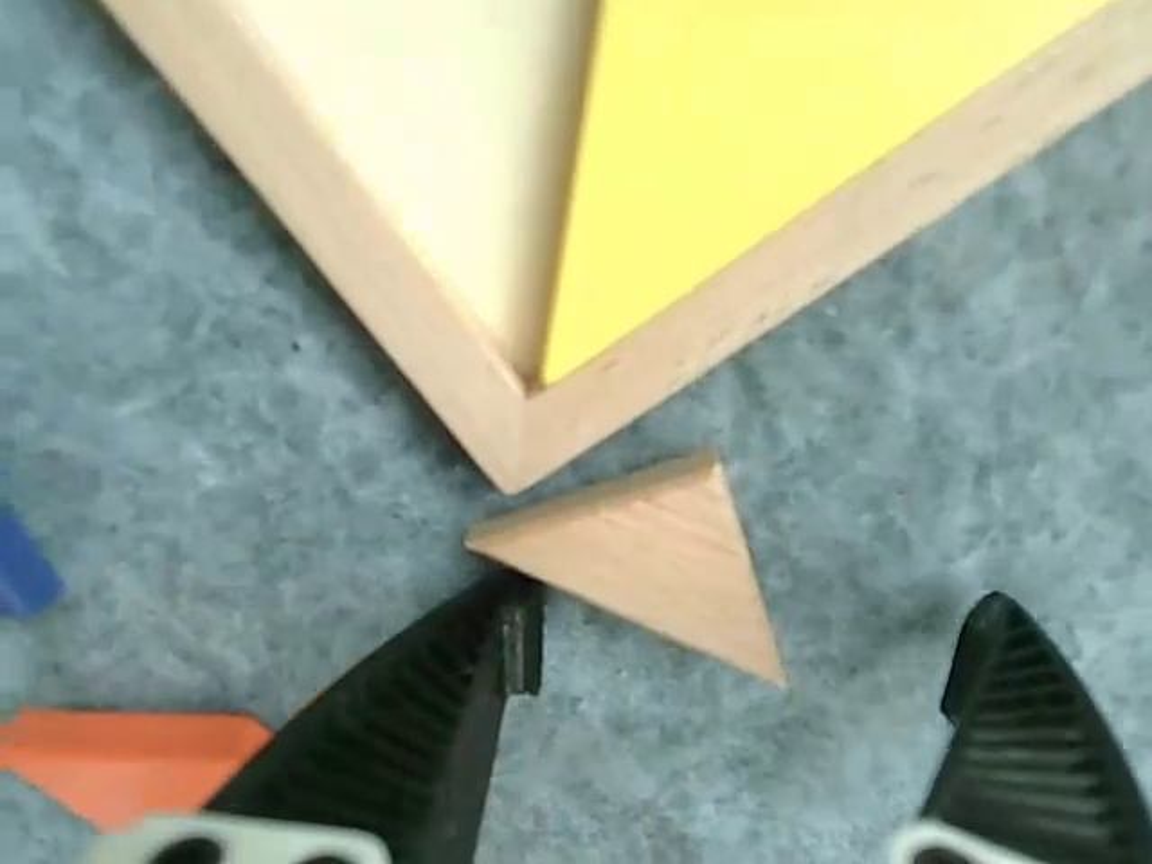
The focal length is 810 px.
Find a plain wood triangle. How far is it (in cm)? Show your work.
Position in the image: (634, 549)
Opposite edges: (622, 616), (694, 455)
Size in the image = sqrt((694 - 622)^2 + (616 - 455)^2) = 176 px
Physical size ≈ 2.3 cm
Depth = focal length * physical size / size in the image = 810 * 2.3 / 176 = 10.6 cm
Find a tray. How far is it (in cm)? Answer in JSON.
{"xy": [362, 243], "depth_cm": 9.0}
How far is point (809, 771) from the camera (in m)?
0.128
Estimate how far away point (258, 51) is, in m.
0.084
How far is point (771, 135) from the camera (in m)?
0.088
